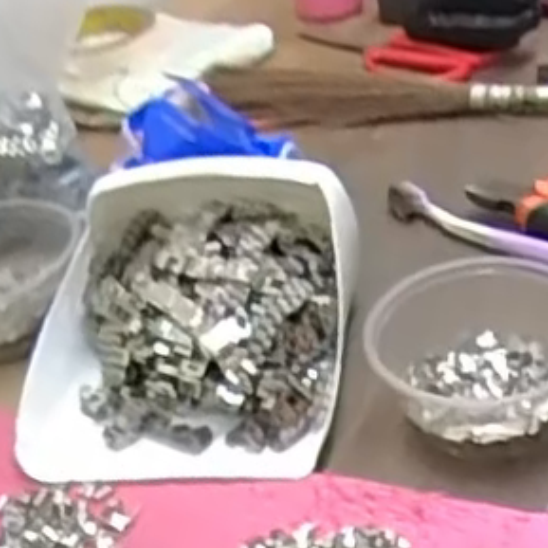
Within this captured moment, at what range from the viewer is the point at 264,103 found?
2.688ft

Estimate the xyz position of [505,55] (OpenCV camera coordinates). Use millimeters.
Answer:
(176, -167, 837)

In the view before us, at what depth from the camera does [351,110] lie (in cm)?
79.1

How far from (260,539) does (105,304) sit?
6.57 inches

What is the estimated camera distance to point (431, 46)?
33.75 inches

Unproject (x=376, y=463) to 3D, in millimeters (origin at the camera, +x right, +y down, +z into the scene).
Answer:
(48, 89, 521)

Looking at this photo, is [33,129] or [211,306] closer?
[211,306]

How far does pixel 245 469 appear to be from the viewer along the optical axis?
20.15 inches

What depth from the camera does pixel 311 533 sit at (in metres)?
0.466

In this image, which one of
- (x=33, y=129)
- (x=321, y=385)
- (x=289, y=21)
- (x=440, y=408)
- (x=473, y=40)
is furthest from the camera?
(x=289, y=21)

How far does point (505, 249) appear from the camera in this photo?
62.7 centimetres

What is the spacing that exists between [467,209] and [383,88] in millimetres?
168

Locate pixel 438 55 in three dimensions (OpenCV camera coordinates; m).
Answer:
(0.127, -0.169, 0.852)

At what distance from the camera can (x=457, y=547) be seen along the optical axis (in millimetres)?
453

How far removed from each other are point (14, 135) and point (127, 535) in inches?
12.05

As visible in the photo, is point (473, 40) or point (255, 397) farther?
point (473, 40)

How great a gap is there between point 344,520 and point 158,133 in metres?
0.304

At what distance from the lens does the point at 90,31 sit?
0.924m

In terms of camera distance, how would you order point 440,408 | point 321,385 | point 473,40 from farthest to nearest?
point 473,40
point 321,385
point 440,408

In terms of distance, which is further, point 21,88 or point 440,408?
point 21,88

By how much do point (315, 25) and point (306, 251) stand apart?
0.411m

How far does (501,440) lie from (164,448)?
0.159 m

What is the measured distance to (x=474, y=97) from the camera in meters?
0.770
